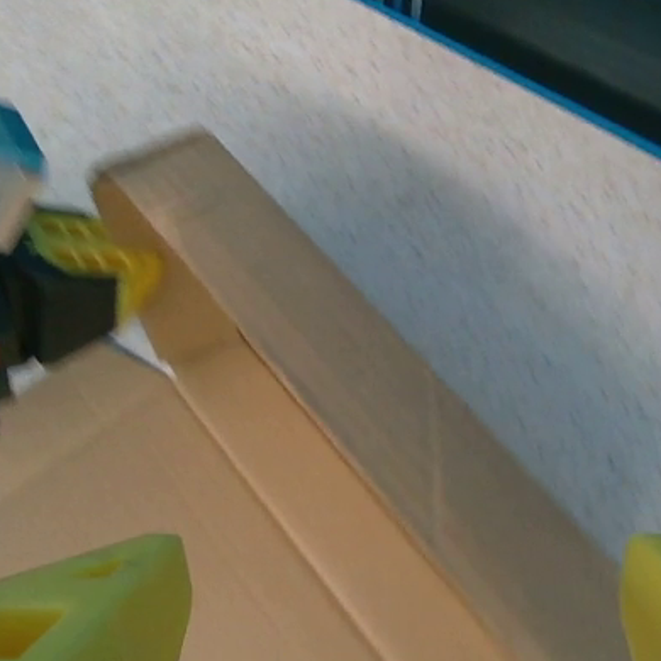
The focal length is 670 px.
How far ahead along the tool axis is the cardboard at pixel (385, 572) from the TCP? Approx. 19.2 centimetres.
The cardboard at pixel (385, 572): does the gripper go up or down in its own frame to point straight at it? Down.
